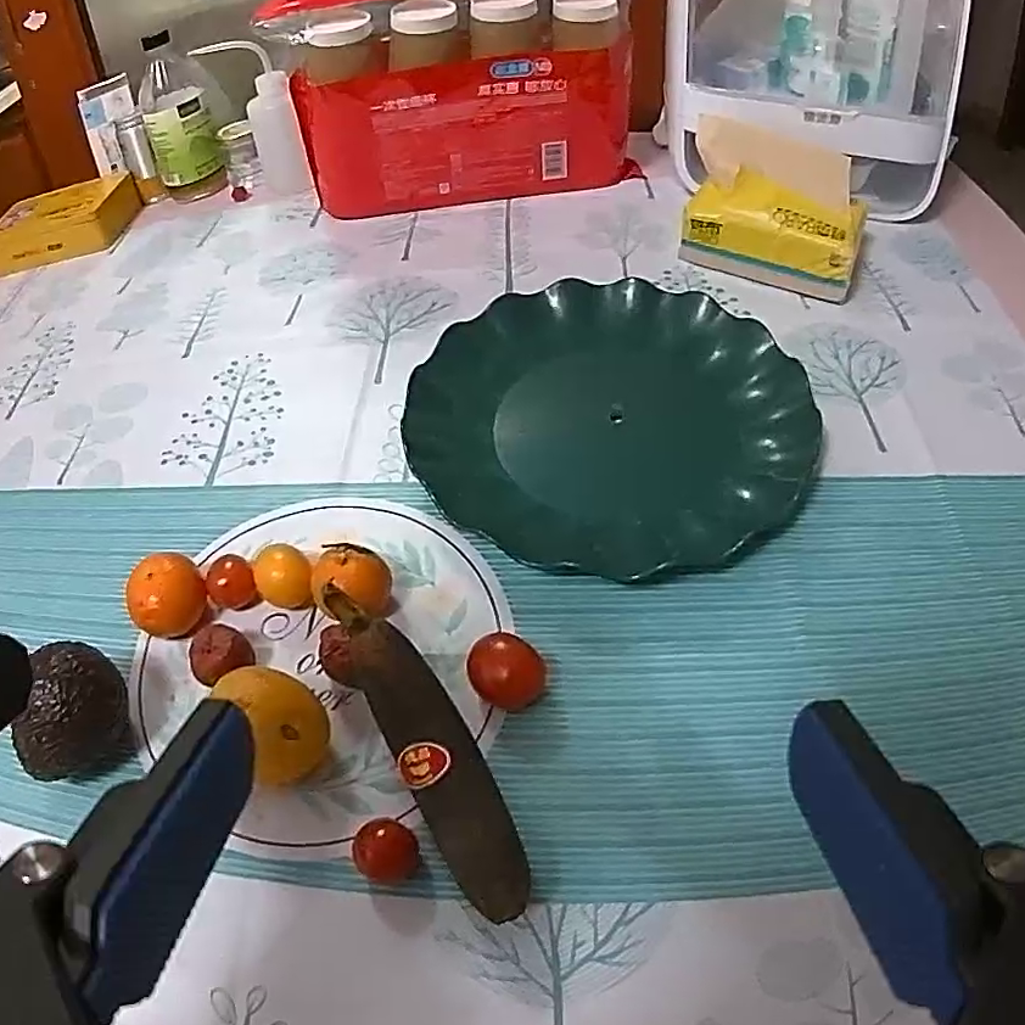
From one position equally far from both, which of the large orange @ x=163, y=588 or the dark green scalloped plate @ x=629, y=429 would still fit entirely in the frame at a tighter zoom?
Answer: The large orange.
Which of the large orange @ x=163, y=588 or the dark green scalloped plate @ x=629, y=429 would throw a shadow covering more area if both stood equally far from a single light?
Answer: The dark green scalloped plate.
